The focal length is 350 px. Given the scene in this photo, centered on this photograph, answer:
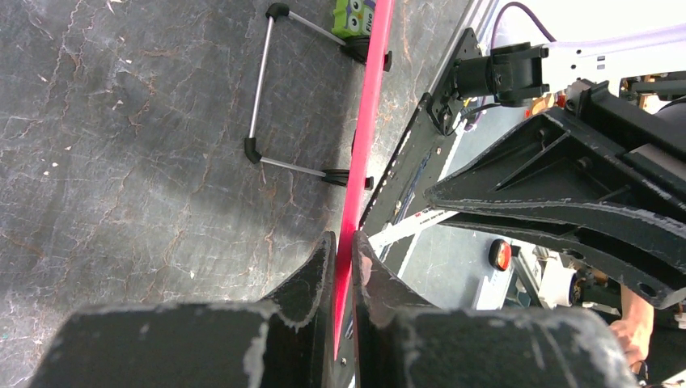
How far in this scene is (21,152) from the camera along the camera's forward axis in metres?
0.222

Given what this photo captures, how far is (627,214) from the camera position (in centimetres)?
14.5

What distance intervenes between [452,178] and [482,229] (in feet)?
0.111

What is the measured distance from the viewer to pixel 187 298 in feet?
1.005

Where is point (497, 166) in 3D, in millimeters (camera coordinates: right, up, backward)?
(86, 17, -200)

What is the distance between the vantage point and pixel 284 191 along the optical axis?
370mm

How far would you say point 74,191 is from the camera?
242mm

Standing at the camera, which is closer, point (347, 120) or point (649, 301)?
point (649, 301)

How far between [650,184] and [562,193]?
1.36 inches

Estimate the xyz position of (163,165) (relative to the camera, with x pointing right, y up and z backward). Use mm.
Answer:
(-150, 24, -282)

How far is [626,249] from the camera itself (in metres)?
0.165

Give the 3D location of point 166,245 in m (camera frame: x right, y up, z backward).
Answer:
(-0.152, -0.042, -0.290)

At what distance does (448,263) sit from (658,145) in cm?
51.3

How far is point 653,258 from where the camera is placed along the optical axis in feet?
0.523

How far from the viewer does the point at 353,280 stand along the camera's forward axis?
3.67 inches

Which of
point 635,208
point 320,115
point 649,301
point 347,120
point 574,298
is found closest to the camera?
point 635,208

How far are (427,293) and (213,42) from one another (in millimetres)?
491

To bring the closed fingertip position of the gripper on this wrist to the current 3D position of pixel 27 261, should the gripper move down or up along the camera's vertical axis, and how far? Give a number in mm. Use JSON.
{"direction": "down", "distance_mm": 25}

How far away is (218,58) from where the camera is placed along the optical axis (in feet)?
1.003

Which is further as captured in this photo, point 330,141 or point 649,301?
point 330,141

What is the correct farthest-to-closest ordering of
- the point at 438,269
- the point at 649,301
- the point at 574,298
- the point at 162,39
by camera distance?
the point at 574,298
the point at 438,269
the point at 162,39
the point at 649,301

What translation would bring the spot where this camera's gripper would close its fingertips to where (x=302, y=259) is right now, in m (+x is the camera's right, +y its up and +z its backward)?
(-0.050, -0.054, -0.246)

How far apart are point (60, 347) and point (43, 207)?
265mm

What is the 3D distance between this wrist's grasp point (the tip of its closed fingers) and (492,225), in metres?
0.095

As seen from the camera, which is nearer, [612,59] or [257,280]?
[257,280]

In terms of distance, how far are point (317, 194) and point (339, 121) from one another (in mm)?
91

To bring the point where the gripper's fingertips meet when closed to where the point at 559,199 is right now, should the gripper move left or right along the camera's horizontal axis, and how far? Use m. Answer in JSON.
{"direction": "right", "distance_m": 0.105}
